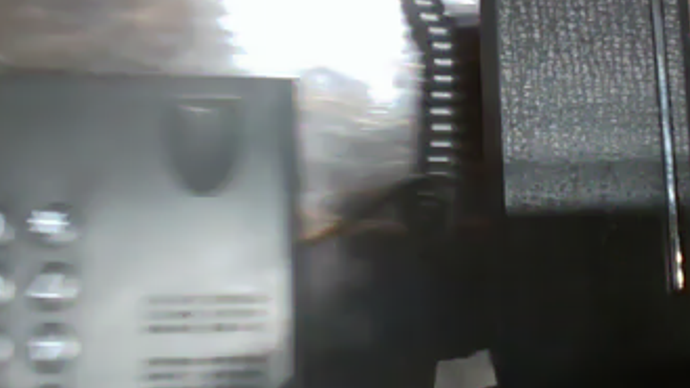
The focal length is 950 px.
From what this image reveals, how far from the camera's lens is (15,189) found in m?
0.289

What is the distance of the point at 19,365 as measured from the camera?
0.949 feet

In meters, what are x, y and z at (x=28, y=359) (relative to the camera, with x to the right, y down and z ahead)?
(-0.092, 0.048, 0.289)

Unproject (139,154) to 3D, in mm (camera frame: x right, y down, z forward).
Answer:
(-61, -12, 290)

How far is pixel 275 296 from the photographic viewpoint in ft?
0.938

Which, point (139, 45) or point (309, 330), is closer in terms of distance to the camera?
point (309, 330)

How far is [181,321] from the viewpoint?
28.5 centimetres

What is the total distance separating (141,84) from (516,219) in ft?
0.502

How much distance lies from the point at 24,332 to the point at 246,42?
4.34 inches

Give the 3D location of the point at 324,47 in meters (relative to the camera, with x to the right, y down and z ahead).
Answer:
(-0.007, -0.048, 0.309)

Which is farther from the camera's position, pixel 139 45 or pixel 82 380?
pixel 139 45

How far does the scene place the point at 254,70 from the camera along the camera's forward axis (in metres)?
0.310

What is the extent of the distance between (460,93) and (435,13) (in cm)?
3.1

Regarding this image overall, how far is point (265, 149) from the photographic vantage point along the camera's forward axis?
0.952ft

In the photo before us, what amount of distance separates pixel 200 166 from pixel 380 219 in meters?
0.056

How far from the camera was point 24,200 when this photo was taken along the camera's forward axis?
0.288 meters

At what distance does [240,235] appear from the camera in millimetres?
287

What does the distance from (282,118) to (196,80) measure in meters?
0.029

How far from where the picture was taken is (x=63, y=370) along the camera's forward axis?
288mm
